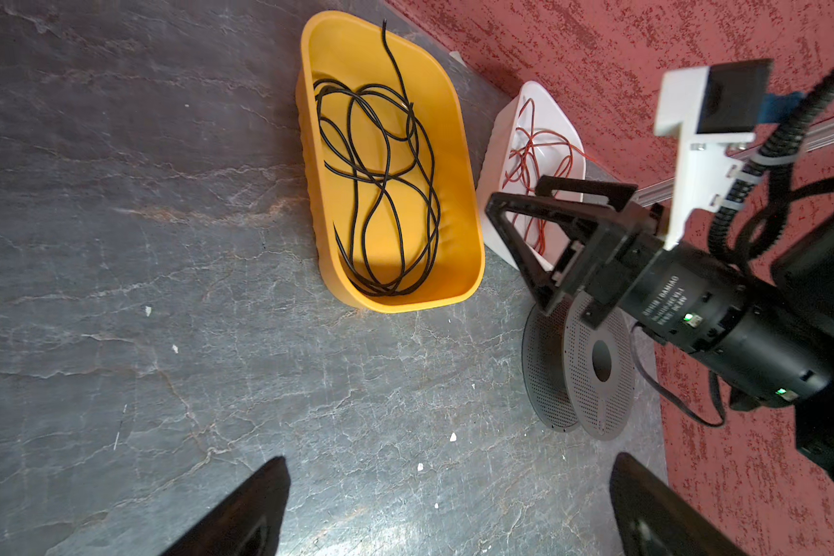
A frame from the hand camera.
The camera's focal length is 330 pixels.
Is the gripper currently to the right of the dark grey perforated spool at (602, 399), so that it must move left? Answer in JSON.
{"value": false}

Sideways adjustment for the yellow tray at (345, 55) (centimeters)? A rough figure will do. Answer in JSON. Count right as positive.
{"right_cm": -10}

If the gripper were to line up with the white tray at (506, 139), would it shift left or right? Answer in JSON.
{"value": "right"}

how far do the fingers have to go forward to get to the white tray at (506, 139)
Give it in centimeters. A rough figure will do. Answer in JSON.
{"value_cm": 38}

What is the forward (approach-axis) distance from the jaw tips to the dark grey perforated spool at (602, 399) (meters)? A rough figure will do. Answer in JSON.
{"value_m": 0.27}

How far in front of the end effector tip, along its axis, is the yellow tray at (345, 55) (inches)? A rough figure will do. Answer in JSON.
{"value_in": 12}

